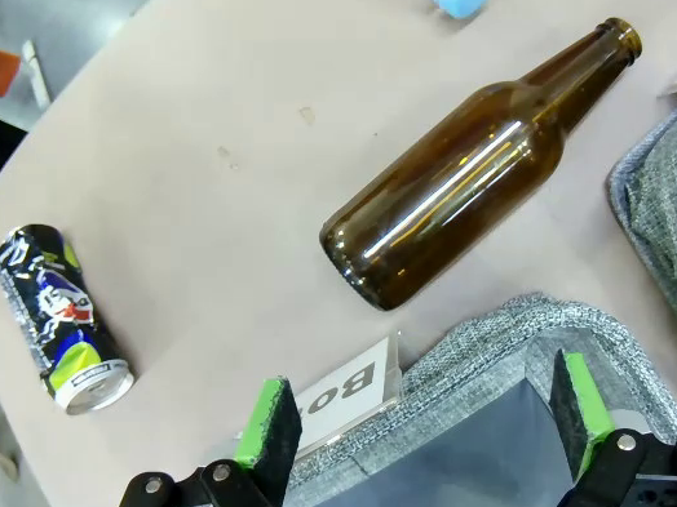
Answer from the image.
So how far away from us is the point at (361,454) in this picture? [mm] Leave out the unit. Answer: 234
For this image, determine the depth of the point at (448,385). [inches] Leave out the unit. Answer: 6.4
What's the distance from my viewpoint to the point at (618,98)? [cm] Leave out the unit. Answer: 22.2
